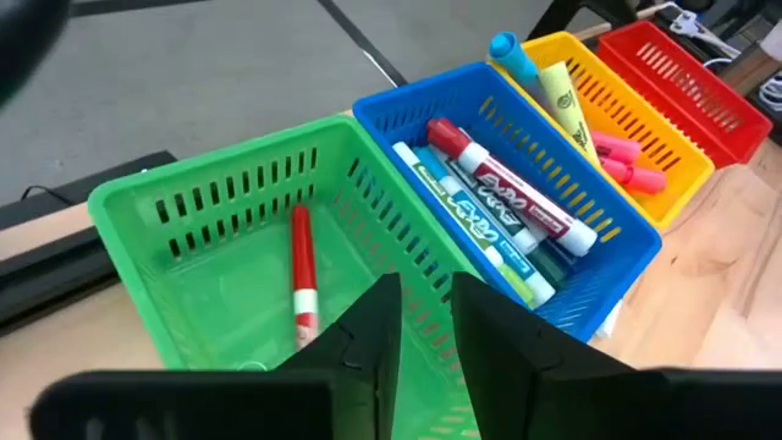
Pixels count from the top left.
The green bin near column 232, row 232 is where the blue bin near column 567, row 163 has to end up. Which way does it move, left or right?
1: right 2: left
2
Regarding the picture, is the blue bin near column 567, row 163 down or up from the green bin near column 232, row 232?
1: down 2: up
2
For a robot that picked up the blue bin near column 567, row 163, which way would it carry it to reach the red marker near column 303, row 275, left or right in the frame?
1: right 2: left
2
